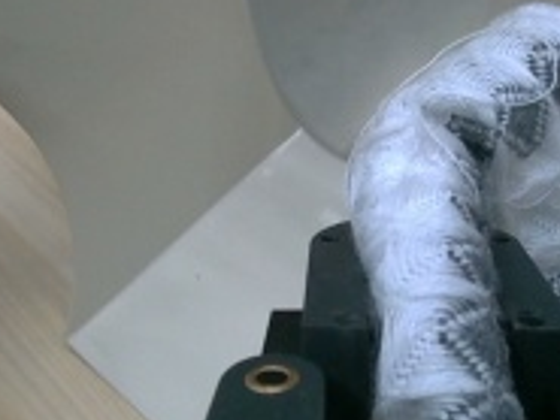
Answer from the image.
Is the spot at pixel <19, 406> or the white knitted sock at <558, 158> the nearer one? the white knitted sock at <558, 158>
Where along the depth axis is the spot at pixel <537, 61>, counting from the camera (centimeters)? 9.1 cm
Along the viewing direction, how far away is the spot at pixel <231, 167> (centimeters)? 22.3 cm
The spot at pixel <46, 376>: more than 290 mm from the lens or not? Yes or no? no
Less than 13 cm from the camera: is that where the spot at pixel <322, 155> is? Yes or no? no
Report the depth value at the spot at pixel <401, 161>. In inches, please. 3.4 in
